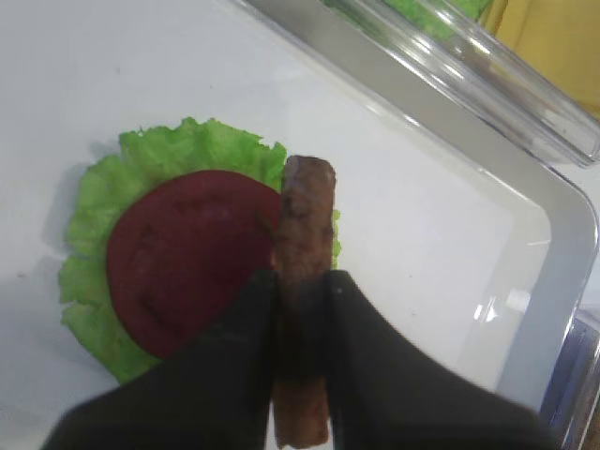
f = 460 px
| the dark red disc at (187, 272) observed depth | 18.6 cm. |
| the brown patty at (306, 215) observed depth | 11.7 cm. |
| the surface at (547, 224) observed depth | 28.9 cm. |
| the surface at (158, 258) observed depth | 18.3 cm. |
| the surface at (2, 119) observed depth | 19.3 cm. |
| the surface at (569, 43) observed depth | 24.6 cm. |
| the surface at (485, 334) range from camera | 26.8 cm. |
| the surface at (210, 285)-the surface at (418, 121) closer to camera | The surface at (210, 285). |
